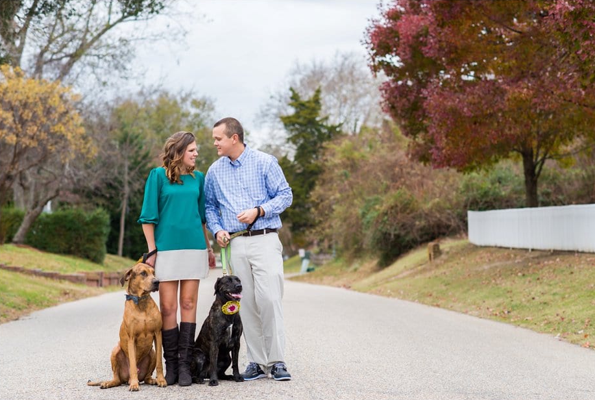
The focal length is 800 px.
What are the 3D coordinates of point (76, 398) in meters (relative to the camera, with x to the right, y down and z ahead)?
(-1.78, 1.60, 6.47)

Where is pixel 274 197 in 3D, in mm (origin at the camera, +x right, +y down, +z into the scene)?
(-210, -27, 7419)

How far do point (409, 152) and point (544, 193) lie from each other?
6.60 metres

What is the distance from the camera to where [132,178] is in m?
46.1

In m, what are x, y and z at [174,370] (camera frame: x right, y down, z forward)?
(-1.07, 1.49, 7.03)

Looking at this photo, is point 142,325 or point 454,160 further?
point 454,160

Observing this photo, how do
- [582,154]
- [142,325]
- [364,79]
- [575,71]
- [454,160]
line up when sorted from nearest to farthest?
[142,325], [575,71], [454,160], [582,154], [364,79]

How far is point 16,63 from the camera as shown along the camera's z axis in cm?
2993

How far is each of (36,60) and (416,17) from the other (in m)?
22.8

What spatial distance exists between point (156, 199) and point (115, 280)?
23336 mm

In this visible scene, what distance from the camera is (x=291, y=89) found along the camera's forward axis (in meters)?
58.9

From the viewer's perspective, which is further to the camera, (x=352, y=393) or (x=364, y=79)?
(x=364, y=79)

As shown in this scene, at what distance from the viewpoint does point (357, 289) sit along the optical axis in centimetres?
2694

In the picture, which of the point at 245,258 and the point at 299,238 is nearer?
the point at 245,258

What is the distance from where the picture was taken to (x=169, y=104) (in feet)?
217

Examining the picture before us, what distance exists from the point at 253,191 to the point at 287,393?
6.10 feet

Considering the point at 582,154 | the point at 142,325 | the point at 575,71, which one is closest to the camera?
the point at 142,325

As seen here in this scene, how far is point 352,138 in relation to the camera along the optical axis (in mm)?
50302

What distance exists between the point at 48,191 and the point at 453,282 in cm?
2370

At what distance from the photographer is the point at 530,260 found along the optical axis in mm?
20010

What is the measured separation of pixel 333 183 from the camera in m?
46.7

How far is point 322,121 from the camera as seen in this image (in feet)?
188

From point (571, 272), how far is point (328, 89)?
4455 cm
